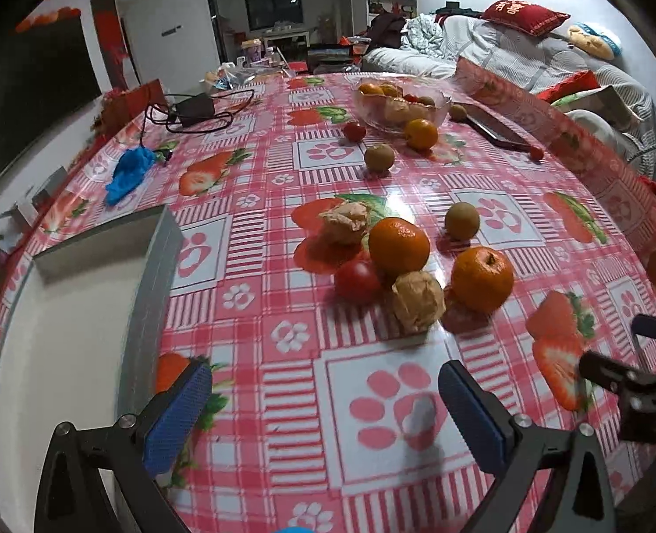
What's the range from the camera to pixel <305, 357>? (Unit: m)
0.126 meters
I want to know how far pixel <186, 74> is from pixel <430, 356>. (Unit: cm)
479.1 centimeters
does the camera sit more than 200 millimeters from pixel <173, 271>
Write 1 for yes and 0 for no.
0
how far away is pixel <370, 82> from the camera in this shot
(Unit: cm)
29.6 centimeters
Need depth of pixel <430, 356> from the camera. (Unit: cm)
12.2 centimeters
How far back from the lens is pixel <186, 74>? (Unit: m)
2.988 meters
